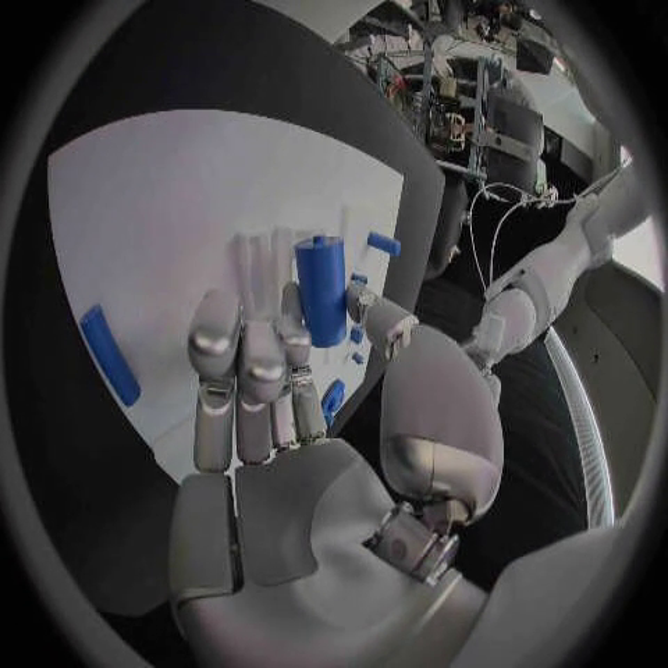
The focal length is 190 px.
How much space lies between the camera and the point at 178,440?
4.76 inches

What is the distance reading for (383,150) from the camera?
186 mm

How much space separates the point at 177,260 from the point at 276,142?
0.289ft

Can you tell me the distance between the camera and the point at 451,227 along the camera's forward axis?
1147mm

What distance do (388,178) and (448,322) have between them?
7.076 feet

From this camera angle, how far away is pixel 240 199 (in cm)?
9.9

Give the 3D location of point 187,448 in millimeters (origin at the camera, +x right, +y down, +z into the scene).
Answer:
(-130, 85, 130)

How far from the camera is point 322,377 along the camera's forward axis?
0.273m

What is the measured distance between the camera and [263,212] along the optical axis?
0.115m

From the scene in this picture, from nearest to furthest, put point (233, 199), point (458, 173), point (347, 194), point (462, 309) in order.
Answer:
point (233, 199)
point (347, 194)
point (458, 173)
point (462, 309)

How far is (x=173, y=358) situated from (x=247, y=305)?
0.063 m

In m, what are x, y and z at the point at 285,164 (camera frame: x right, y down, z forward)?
(-0.030, -0.096, 0.111)

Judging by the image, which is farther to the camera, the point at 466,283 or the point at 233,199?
the point at 466,283

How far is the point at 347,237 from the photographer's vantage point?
0.190 m

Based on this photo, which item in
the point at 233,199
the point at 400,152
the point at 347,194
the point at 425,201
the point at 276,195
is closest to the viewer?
the point at 233,199

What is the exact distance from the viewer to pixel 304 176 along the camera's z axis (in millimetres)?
125

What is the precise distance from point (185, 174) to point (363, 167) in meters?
0.170

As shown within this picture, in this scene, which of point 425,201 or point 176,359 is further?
point 425,201

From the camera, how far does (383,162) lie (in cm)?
19.6

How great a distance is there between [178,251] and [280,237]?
7.3 cm

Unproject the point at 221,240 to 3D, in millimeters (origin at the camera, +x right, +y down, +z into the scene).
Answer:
(-67, -47, 101)

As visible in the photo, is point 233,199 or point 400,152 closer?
point 233,199

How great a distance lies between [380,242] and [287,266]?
0.120m
